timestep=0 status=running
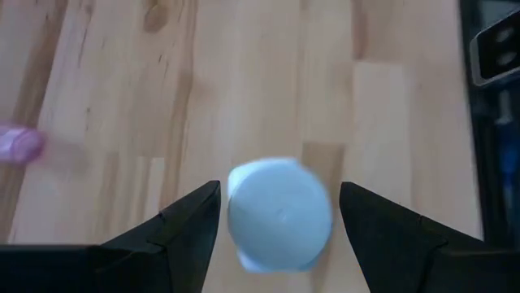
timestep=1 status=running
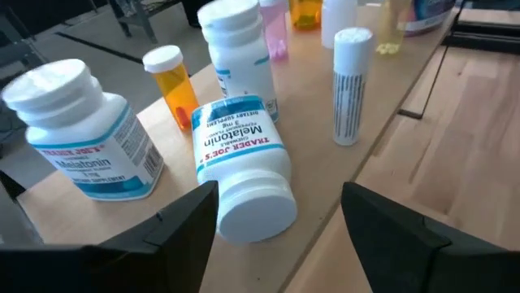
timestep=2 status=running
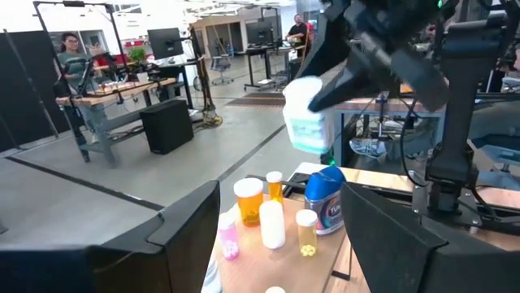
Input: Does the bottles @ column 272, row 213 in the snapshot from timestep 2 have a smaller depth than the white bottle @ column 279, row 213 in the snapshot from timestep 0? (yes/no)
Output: No.
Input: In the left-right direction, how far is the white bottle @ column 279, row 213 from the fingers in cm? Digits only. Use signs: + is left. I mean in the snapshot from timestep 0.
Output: 0.4
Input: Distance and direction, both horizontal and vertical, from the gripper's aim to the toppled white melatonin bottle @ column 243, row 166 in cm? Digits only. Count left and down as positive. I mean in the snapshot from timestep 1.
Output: (2.0, -0.1)
